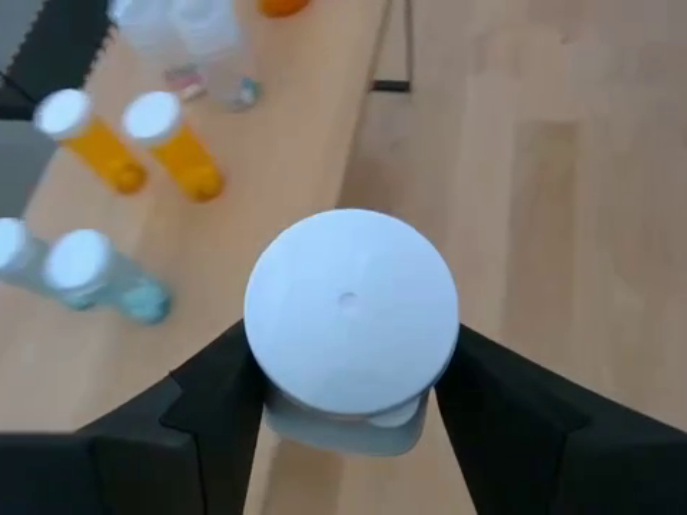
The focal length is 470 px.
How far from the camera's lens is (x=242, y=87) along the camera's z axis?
26.0 cm

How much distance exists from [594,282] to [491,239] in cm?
7.7

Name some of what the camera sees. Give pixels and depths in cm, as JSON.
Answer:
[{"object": "white cap", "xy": [351, 322], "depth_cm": 8.1}]

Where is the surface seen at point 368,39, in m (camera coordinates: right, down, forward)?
(0.014, -0.131, 0.280)

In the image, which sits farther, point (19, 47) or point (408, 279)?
point (19, 47)

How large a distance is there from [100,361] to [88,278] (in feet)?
0.22

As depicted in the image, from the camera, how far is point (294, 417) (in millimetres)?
93

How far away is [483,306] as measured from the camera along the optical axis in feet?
1.16

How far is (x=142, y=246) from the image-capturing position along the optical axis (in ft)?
0.80

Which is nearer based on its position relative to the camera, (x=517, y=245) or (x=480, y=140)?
(x=517, y=245)

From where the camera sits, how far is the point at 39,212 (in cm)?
26.5

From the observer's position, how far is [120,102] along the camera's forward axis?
0.29 meters

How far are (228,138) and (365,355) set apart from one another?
0.714 ft

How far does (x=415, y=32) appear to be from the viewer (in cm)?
47.5

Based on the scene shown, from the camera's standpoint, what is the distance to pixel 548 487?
0.06 meters

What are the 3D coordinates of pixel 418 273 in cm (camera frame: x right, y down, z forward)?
(1.3, 0.3, 8.5)

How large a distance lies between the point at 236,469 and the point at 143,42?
0.25m

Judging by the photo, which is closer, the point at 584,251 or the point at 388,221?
the point at 388,221
